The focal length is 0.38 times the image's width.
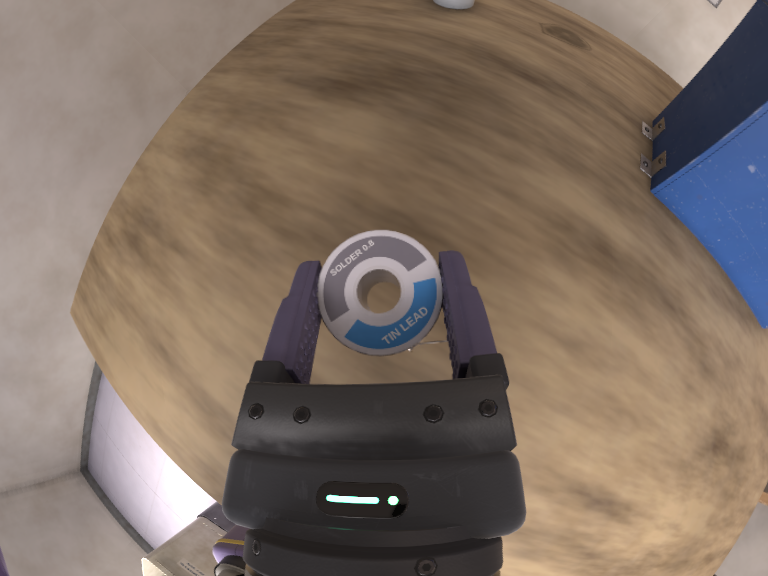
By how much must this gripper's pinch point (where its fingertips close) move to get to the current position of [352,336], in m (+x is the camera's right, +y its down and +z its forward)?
(-0.011, 0.028, -0.015)

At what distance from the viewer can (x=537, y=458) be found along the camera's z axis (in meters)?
0.216

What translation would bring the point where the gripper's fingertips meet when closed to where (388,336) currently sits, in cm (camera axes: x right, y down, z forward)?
(0.3, 2.7, -1.7)

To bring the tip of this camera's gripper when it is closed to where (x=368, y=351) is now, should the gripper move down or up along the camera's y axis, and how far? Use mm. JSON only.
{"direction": "down", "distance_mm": 33}

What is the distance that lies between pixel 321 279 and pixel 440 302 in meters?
0.049

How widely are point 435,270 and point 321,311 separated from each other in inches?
1.94

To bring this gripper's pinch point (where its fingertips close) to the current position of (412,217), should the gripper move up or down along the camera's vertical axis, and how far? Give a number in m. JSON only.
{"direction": "up", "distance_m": 0.056}

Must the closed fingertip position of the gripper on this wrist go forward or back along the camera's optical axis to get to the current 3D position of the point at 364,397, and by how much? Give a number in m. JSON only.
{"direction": "back", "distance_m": 0.063}

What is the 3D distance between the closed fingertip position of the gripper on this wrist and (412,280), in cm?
2.0

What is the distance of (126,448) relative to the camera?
1234 mm

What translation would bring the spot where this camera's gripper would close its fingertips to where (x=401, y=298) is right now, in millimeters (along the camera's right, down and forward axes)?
(9, 12, -15)

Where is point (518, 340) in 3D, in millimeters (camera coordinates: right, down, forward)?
(119, 46, 236)

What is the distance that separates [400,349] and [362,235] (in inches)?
1.94

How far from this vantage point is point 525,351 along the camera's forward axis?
9.22 inches

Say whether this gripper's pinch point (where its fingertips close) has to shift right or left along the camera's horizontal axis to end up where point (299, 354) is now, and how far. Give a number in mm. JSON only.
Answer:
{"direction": "left", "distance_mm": 27}

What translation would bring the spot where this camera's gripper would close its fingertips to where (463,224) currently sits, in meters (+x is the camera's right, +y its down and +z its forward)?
(0.075, -0.050, 0.127)

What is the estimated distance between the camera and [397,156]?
27.3 centimetres

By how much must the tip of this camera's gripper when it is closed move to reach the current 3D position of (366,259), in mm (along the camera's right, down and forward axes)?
(-5, -3, -11)

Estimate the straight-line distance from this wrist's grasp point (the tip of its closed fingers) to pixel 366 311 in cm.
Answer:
2.3

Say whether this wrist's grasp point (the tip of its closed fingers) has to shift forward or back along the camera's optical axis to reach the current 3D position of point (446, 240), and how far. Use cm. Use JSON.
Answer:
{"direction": "forward", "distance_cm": 12.5}
